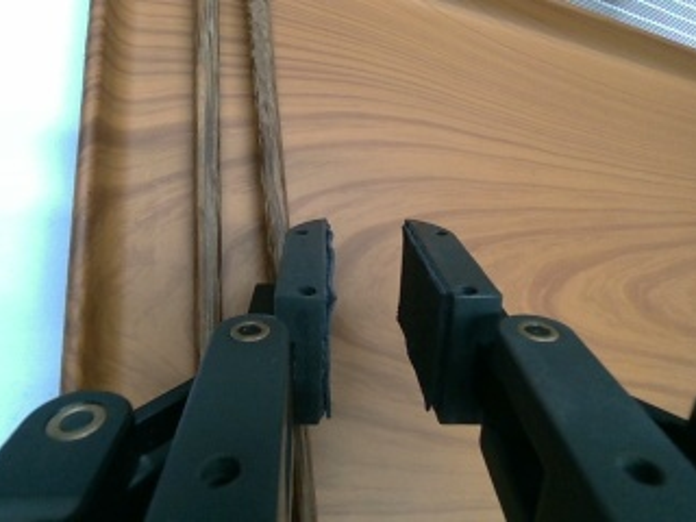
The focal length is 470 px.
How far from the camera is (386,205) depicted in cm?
13.6

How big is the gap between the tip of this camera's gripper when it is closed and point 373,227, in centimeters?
2.3

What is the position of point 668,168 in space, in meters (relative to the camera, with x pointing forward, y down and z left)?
(0.209, -0.041, -0.140)

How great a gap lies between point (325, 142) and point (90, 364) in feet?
0.27

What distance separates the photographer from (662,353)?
0.17 m

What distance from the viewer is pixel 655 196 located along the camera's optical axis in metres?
0.20

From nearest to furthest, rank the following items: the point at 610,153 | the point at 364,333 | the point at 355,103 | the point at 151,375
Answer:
1. the point at 151,375
2. the point at 364,333
3. the point at 355,103
4. the point at 610,153

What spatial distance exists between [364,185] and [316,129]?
21mm

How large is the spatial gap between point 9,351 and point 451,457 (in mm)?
103

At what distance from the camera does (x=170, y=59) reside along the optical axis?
122mm

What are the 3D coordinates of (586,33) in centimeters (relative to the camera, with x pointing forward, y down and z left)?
(20.7, -9.9, -10.4)

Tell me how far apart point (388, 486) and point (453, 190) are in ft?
0.29

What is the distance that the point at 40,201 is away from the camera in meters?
0.10

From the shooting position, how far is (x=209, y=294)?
4.06 inches

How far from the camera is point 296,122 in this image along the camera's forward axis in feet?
0.43

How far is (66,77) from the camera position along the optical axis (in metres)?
0.11

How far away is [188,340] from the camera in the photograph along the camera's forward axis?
0.337 ft

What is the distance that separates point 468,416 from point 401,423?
0.04m

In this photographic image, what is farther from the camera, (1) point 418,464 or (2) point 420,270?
(1) point 418,464

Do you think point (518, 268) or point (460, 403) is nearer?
point (460, 403)

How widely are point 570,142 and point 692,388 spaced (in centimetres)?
9.9

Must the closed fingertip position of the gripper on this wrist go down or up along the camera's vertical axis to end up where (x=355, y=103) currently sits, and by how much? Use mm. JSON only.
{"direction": "up", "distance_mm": 50}

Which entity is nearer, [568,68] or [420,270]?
[420,270]

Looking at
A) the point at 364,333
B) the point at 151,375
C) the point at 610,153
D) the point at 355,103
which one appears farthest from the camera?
the point at 610,153

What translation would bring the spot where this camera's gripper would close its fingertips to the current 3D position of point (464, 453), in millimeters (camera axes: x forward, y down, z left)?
(11, 48, -23)

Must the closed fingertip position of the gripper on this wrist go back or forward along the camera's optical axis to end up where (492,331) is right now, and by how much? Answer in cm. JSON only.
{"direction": "back", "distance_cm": 3.3}

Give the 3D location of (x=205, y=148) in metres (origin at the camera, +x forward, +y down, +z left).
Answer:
(0.115, -0.028, 0.035)
